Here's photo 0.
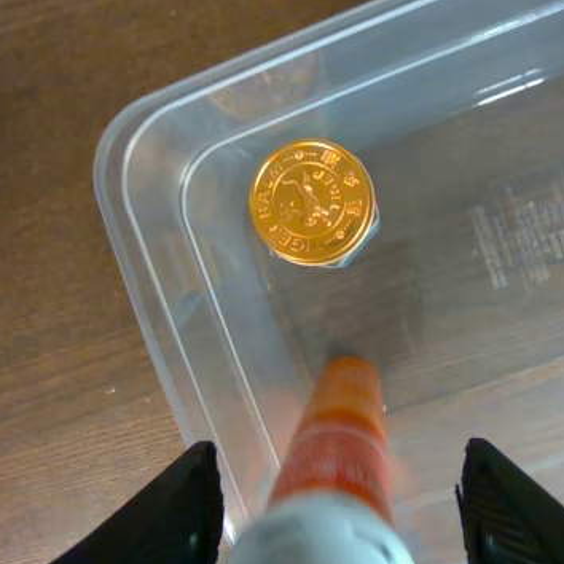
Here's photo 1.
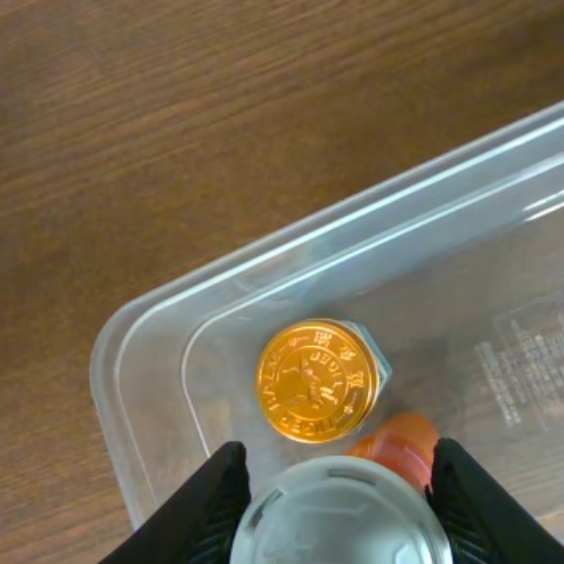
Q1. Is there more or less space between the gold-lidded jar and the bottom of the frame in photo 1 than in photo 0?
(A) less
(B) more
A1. (A) less

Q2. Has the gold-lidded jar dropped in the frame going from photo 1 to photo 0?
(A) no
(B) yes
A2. (A) no

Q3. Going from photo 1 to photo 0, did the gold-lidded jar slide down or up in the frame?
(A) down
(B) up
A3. (B) up

